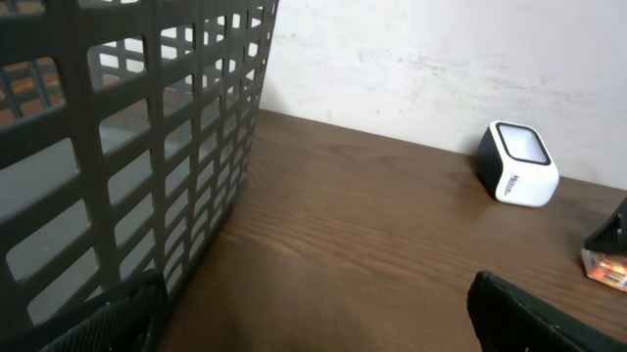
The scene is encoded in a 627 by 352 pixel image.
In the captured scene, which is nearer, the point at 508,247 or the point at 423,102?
the point at 508,247

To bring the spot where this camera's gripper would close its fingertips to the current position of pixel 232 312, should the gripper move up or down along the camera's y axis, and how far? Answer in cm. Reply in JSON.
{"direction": "down", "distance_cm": 7.9}

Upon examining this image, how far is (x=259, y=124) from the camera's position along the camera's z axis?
0.57 meters

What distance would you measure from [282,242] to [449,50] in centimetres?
42.0

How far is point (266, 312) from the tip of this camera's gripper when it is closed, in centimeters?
19.5

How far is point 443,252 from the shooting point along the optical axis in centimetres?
36.6

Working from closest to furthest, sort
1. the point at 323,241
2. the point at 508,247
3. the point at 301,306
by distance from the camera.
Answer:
the point at 301,306
the point at 323,241
the point at 508,247

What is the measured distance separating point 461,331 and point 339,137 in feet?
1.22

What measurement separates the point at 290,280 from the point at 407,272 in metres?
0.12

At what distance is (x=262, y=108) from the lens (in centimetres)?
63.5

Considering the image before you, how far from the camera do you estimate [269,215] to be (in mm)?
370

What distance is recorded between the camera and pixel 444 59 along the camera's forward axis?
0.53 metres

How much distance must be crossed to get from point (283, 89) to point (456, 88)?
1.019 ft

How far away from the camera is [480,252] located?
0.38 metres

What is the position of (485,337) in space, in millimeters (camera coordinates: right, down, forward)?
(47, 45, 88)

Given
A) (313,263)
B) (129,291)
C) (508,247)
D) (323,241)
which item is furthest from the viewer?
(508,247)

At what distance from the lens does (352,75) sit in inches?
22.47

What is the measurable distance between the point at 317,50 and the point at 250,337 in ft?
1.55

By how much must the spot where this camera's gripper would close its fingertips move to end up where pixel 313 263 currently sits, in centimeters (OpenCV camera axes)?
(-0.1, 5.4, 22.6)

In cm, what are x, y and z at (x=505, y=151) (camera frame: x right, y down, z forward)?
(28.0, -3.8, 46.7)

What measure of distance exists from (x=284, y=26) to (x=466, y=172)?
1.321ft

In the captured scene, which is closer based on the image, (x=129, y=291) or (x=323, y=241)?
(x=129, y=291)

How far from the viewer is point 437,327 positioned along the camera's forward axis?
0.930 feet

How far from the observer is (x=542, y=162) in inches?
18.22

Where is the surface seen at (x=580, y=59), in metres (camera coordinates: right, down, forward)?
(0.415, -0.185, 0.493)

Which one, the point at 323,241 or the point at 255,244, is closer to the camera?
the point at 255,244

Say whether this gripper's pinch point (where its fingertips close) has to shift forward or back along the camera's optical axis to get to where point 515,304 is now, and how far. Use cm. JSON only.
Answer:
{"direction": "back", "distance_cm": 2.0}
